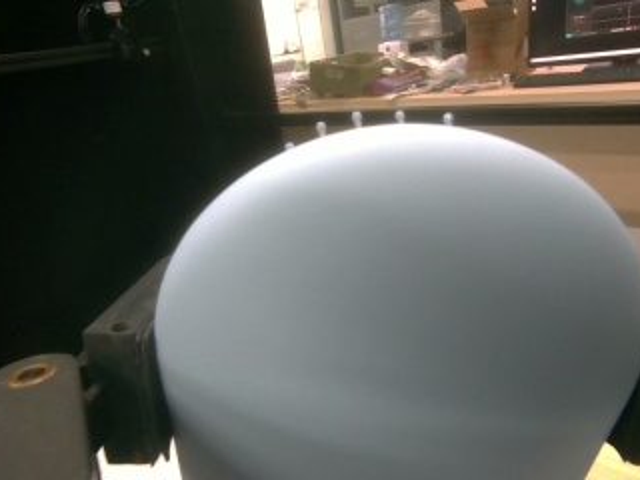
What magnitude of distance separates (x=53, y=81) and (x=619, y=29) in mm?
1703

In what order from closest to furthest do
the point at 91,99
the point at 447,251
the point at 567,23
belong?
the point at 447,251 → the point at 91,99 → the point at 567,23

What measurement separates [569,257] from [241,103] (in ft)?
4.518

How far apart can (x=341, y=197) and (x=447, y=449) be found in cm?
4.0

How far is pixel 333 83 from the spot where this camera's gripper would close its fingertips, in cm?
175.4

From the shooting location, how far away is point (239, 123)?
4.468 feet

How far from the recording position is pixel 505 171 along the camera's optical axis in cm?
6.2

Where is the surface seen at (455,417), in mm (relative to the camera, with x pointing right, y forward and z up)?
(20, 63, -26)

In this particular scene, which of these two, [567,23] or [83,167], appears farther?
[567,23]

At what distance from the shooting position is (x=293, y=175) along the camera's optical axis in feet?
0.216

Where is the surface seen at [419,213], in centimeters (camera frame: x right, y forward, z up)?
(1.4, 6.2, 0.4)

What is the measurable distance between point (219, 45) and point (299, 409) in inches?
54.49

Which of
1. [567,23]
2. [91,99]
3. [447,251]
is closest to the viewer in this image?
[447,251]

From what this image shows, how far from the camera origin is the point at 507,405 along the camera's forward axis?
2.47 inches

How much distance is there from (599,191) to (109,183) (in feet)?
4.778

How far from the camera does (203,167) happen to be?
1.401 m

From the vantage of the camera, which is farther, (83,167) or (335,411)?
(83,167)

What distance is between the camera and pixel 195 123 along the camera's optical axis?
134.4 cm

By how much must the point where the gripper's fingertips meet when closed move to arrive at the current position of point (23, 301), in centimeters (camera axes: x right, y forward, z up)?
(-76.1, 100.4, -14.8)

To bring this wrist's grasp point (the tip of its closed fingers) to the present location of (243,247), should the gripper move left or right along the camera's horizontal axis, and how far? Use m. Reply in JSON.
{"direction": "left", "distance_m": 0.024}

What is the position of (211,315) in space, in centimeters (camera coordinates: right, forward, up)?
(-1.7, 6.8, -1.2)

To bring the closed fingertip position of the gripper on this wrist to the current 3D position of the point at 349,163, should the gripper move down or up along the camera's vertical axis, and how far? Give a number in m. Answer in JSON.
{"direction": "up", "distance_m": 0.018}

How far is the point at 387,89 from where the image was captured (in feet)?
5.281

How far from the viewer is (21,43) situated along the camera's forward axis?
41.86 inches

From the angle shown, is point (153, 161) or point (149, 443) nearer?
point (149, 443)

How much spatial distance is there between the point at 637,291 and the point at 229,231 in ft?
0.207

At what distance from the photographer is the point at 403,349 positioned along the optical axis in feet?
0.204
